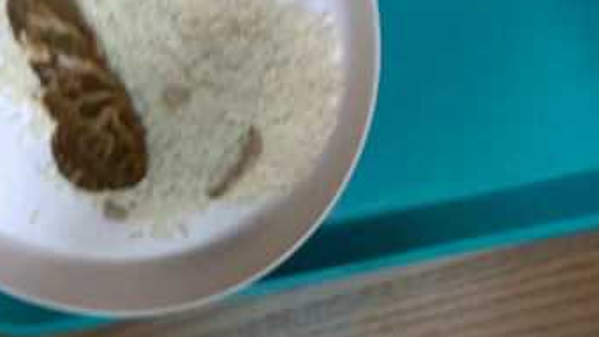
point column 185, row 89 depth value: 18.9cm
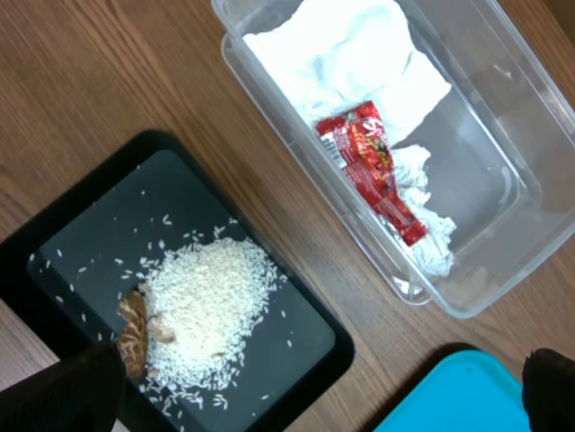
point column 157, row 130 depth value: 40.0cm
